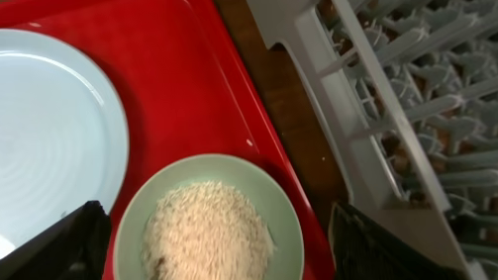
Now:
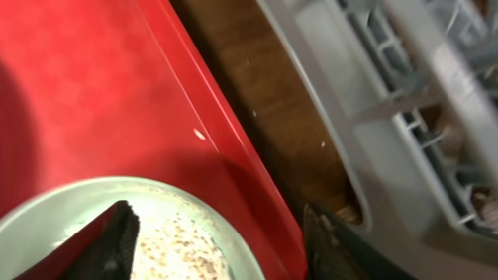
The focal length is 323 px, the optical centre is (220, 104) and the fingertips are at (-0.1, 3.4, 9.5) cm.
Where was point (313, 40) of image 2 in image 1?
[330, 93]
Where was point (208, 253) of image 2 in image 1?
[253, 216]
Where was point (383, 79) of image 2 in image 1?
[367, 117]
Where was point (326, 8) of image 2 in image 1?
[339, 77]
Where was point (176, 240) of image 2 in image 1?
[234, 206]
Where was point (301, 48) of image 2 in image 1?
[321, 96]
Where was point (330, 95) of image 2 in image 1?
[336, 124]
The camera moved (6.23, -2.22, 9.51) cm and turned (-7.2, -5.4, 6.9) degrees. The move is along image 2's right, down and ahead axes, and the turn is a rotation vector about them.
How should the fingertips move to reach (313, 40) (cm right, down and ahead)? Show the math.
In image 1: (330, 93)
Lens distortion: small
With the camera's turn undone = (330, 93) rotated by (7.2, 5.4, -6.9) degrees = (362, 35)
Disparity in x = 362 - 313 = 49 px
Pixels from centre = 362 - 220 = 142 px
Depth = (focal length * move right - pixels from centre * move ahead) / disparity = (323 * 6.23 - 142 * 9.51) / 49 = (2012.29 - 1350.42) / 49 = 661.87 / 49 = 13.5 cm
Right of the camera = (x - centre x) * depth / focal length = (313 - 220) * 13.5 / 323 = 3.9 cm
Down from the camera = (y - centre y) * depth / focal length = (40 - 104) * 13.5 / 323 = -2.7 cm
From the fingertips = (right, down, depth) - fingertips = (3.9, -2.7, 13.5) - (-0.1, 3.4, 9.5) = (4.0, -6.1, 4.0) cm
Would closing now pinch that exact spot? no
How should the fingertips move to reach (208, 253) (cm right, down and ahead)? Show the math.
In image 1: (253, 216)
Lens distortion: small
With the camera's turn undone = (253, 216) rotated by (7.2, 5.4, -6.9) degrees = (293, 167)
Disparity in y = 167 - 253 = -86 px
Pixels from centre = 167 - 104 = 63 px
Depth = (focal length * move down - pixels from centre * move ahead) / disparity = (323 * (-2.22) - 63 * 9.51) / (-86) = (-717.06 - 599.13) / (-86) = -1316.19 / (-86) = 15.3 cm
Right of the camera = (x - centre x) * depth / focal length = (208 - 220) * 15.3 / 323 = -0.6 cm
Down from the camera = (y - centre y) * depth / focal length = (253 - 104) * 15.3 / 323 = 7.1 cm
From the fingertips = (right, down, depth) - fingertips = (-0.6, 7.1, 15.3) - (-0.1, 3.4, 9.5) = (-0.5, 3.7, 5.8) cm
Would closing now pinch that exact spot? no
